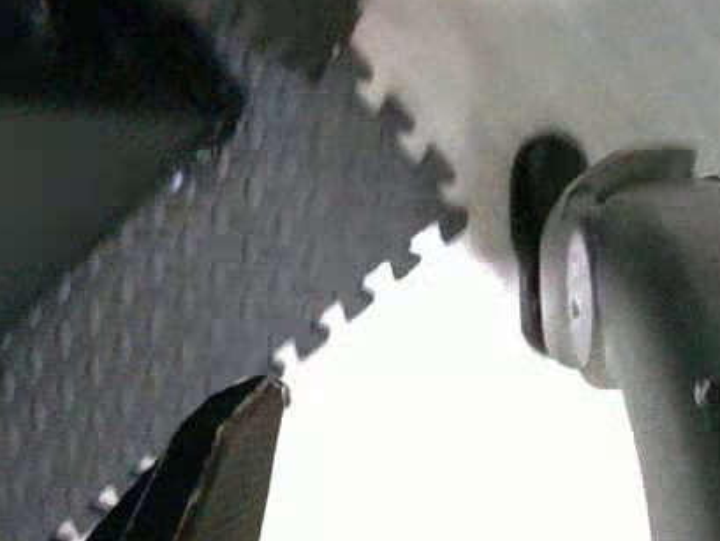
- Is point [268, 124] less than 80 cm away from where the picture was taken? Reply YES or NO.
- YES
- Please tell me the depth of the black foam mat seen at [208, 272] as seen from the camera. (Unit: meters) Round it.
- 0.62 m
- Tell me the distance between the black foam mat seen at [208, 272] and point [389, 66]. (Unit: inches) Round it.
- 9 in
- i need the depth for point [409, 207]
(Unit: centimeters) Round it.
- 59 cm
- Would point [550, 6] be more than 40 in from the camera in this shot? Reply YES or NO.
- NO
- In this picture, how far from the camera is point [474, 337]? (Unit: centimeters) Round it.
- 62 cm
